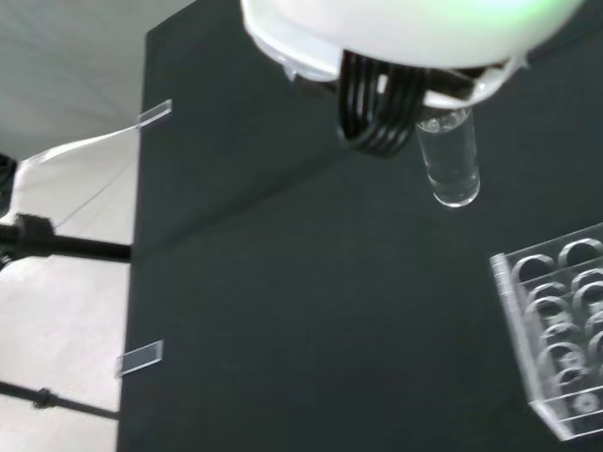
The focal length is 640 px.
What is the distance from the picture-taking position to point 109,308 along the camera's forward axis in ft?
5.086

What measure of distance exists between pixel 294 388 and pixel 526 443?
0.159m

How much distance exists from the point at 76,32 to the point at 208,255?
3.237 feet

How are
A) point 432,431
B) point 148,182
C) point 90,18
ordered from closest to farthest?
point 432,431, point 148,182, point 90,18

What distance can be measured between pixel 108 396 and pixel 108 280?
0.315 m

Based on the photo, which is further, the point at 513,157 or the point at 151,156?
the point at 151,156

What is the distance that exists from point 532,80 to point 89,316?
1.335m

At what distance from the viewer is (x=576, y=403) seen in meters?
0.344

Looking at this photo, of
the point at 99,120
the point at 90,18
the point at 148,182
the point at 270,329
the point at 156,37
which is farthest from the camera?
the point at 99,120

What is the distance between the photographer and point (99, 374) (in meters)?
1.451

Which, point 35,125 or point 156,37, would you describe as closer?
point 156,37

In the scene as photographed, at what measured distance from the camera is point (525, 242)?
1.340ft

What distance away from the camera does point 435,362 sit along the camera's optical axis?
40.1 centimetres

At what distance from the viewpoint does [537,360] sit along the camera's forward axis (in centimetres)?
30.8

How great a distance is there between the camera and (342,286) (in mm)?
466

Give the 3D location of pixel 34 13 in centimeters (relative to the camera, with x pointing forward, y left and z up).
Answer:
(130.4, 52.7, 42.1)

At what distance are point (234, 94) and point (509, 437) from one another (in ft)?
1.386

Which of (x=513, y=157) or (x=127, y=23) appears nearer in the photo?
(x=513, y=157)

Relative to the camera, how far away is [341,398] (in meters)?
0.423

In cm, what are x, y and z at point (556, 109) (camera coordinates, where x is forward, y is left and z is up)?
(44.6, -17.6, 8.1)

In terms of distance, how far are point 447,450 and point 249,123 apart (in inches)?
14.01

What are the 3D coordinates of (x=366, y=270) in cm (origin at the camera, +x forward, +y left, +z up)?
(46.2, -4.7, -3.2)

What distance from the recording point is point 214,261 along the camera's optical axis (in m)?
0.546
